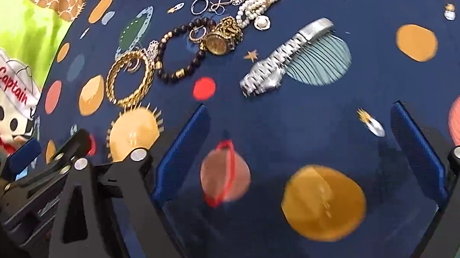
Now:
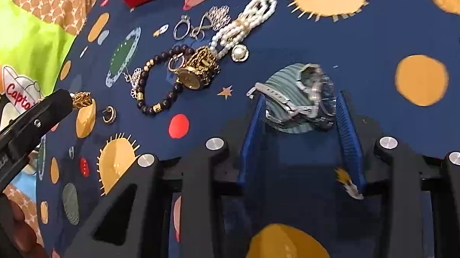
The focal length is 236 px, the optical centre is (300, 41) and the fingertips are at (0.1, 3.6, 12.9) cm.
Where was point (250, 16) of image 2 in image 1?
out of view
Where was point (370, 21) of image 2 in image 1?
[372, 0]
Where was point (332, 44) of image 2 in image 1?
[343, 16]
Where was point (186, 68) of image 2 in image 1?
[214, 34]
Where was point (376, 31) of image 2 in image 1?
[377, 7]
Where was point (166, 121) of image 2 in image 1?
[189, 86]
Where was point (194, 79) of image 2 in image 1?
[222, 44]
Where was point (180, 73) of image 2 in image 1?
[207, 38]
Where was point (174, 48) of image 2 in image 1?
[194, 21]
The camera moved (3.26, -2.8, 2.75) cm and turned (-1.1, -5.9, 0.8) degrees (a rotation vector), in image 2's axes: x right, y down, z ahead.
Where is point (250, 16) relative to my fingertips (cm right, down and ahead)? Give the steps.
Match in image 1: out of view, so can't triangulate
Estimated depth ≈ 18.5 cm
Right of the camera = (x - centre x) * depth / focal length = (250 - 300) * 18.5 / 236 = -3.9 cm
Down from the camera = (y - centre y) * depth / focal length = (16 - 41) * 18.5 / 236 = -2.0 cm
From the fingertips = (right, down, depth) - fingertips = (-3.9, -2.0, 18.5) - (0.1, 3.6, 12.9) = (-4.0, -5.6, 5.6) cm
Would the fingertips close on that exact spot? no
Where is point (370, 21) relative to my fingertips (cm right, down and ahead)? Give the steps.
Match in image 1: (372, 0)
Lens distortion: small
With the camera's turn undone = (372, 0) rotated by (1.1, 5.9, -0.8) degrees = (399, -8)
Parallax in x = 399 - 370 = 29 px
Pixels from centre = 399 - 300 = 99 px
Depth = (focal length * move right - pixels from centre * move ahead) / parallax = (236 * 3.26 - 99 * 2.75) / 29 = (769.36 - 272.25) / 29 = 497.11 / 29 = 17.1 cm
Right of the camera ≈ 5.3 cm
Down from the camera ≈ -1.5 cm
From the fingertips = (right, down, depth) - fingertips = (5.3, -1.5, 17.1) - (0.1, 3.6, 12.9) = (5.2, -5.1, 4.2) cm
Would the fingertips close on that exact spot? no
